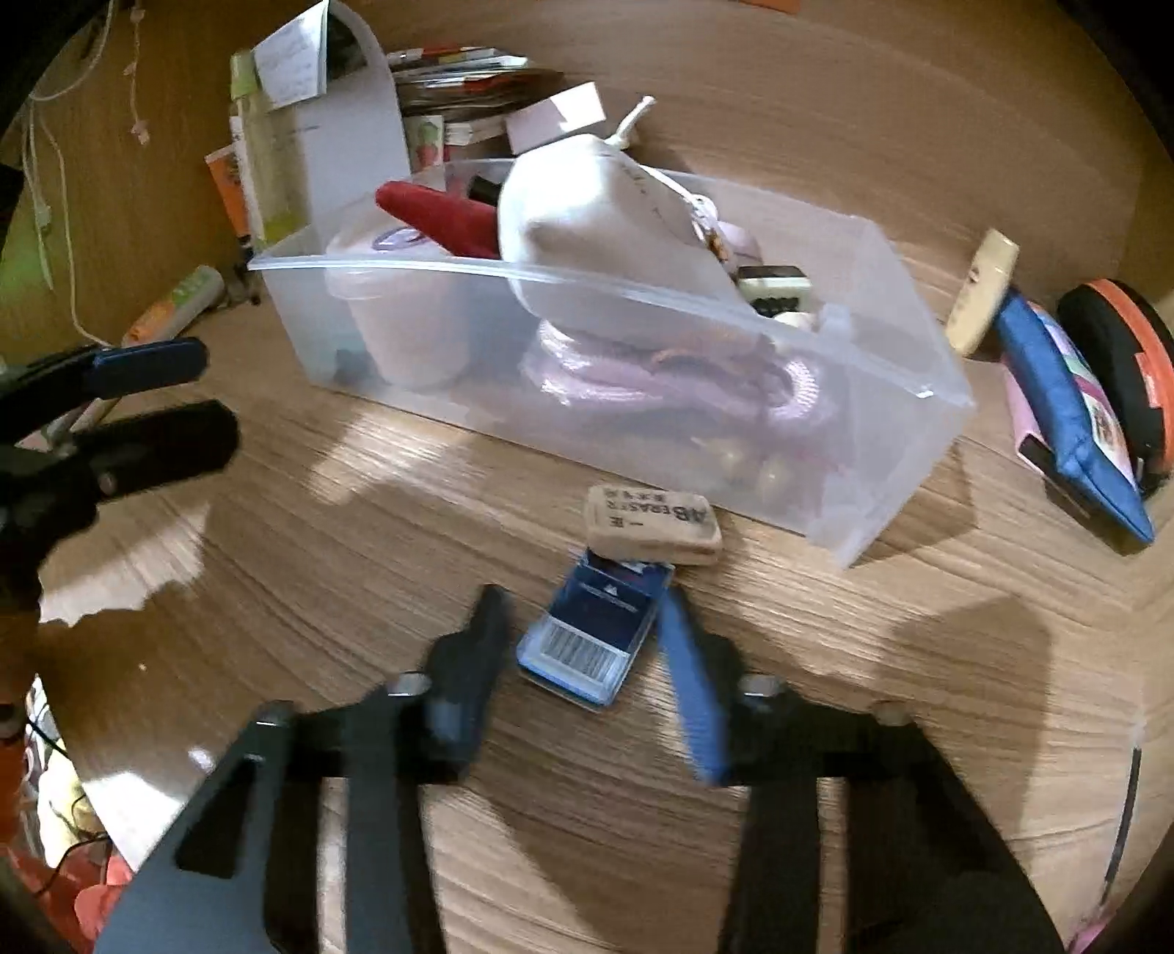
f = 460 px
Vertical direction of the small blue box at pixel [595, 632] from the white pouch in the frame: down
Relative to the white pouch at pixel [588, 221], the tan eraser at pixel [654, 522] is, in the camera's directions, 2.0 cm to the right, 6.9 cm down and 4.3 cm forward.
